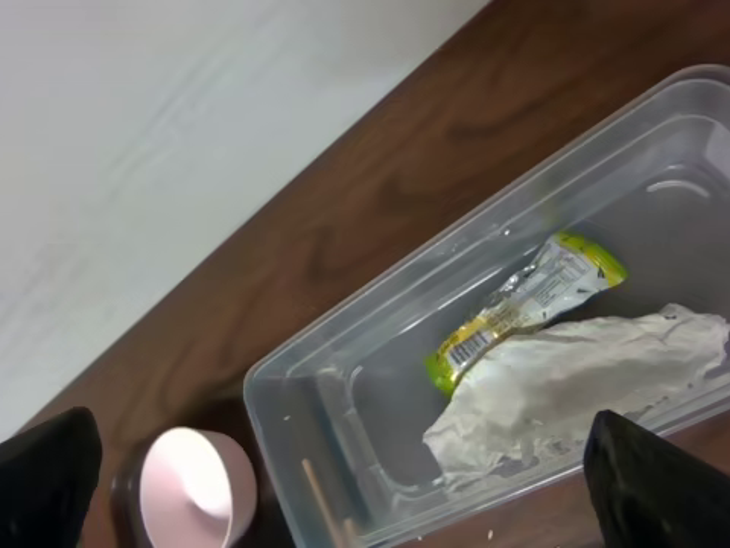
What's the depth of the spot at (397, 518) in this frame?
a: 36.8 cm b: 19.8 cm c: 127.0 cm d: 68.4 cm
a
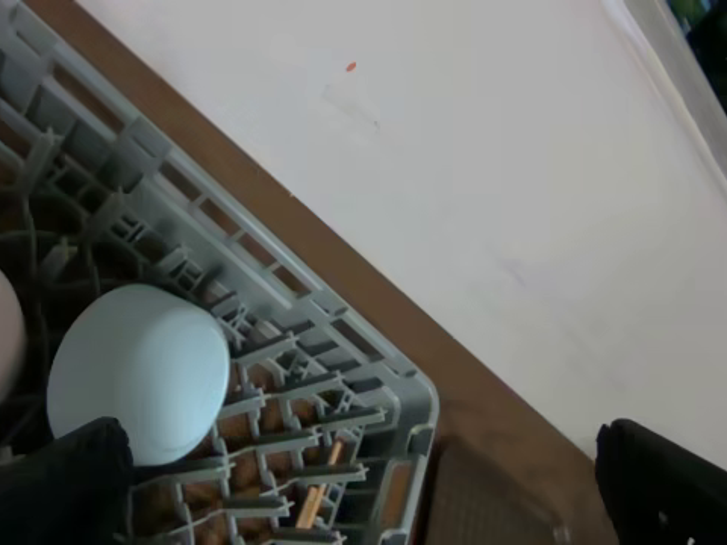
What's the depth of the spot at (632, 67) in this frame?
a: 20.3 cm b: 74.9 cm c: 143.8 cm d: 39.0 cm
d
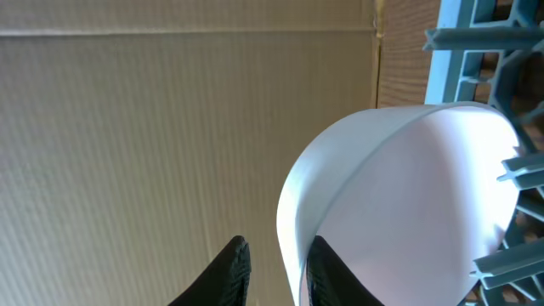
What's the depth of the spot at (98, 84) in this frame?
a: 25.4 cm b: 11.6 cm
a
